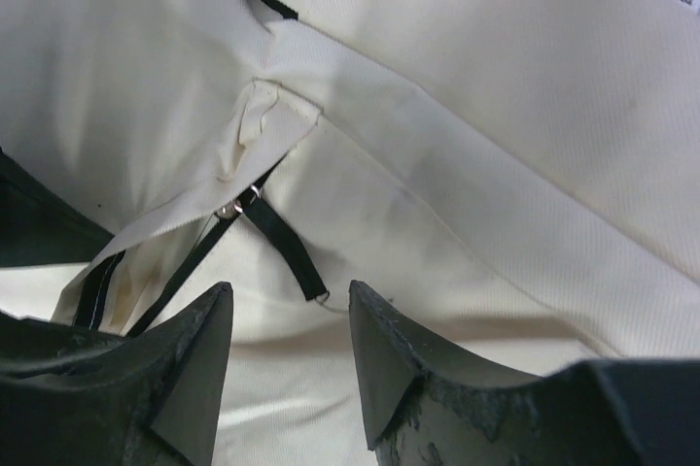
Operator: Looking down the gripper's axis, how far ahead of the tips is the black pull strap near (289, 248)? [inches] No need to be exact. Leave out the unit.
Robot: 1
